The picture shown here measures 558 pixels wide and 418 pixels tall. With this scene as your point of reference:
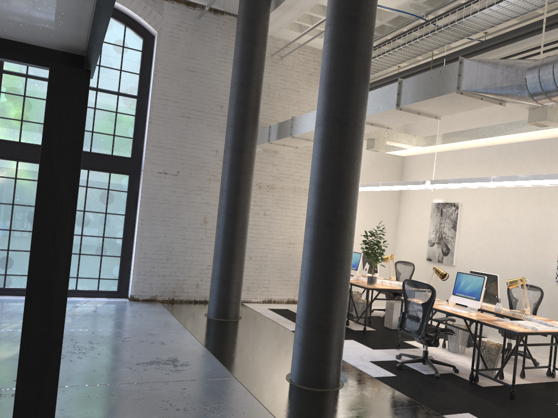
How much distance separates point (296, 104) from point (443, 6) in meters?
3.32

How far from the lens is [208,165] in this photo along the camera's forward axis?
29.3ft

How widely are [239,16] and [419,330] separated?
219 inches

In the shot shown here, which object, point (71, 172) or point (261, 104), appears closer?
point (71, 172)

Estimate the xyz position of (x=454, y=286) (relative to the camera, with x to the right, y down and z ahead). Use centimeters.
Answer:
(235, 94, 648)

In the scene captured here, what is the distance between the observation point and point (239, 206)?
7.69m

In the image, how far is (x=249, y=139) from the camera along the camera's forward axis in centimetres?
773

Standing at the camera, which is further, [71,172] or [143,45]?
[143,45]

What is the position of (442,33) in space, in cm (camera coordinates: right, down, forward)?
(238, -268, 706)

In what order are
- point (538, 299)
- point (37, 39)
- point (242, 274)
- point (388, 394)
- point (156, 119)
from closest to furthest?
point (37, 39), point (388, 394), point (538, 299), point (242, 274), point (156, 119)

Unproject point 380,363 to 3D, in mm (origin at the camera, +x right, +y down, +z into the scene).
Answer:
(1261, 1831, 5996)

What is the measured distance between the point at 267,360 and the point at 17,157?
5.36 meters

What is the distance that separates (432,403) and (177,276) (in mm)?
5273

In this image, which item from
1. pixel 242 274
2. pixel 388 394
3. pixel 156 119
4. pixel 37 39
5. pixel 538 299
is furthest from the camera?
pixel 156 119

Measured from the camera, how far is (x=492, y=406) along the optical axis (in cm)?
485

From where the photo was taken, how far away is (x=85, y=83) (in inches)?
80.2

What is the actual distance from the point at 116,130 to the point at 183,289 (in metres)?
3.07

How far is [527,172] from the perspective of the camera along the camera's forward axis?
7.90 m

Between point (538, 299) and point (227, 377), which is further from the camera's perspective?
point (538, 299)

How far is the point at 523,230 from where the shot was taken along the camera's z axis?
25.8ft

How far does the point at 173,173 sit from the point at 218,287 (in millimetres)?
2327

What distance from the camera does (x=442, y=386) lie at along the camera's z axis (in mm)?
5321

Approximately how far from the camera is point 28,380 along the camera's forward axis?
1.98m
